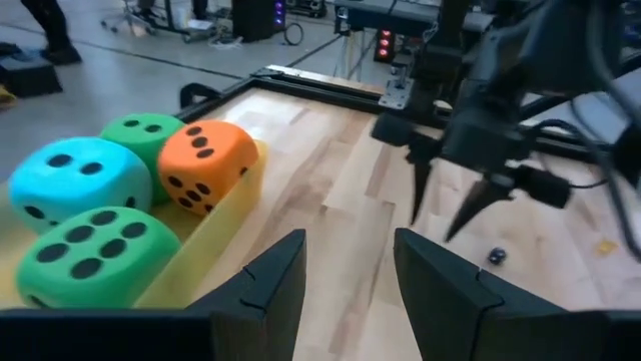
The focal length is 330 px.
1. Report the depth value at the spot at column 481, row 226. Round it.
41 centimeters
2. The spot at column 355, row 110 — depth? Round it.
67 centimeters
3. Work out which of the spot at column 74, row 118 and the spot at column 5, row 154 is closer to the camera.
the spot at column 5, row 154
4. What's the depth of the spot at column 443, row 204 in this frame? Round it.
44 centimeters
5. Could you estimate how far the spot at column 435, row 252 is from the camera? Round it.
9 centimeters
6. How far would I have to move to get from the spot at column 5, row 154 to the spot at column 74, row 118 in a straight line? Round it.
54 centimeters
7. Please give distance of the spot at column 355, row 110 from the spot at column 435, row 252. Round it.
61 centimeters
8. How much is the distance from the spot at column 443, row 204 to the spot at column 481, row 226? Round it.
5 centimeters
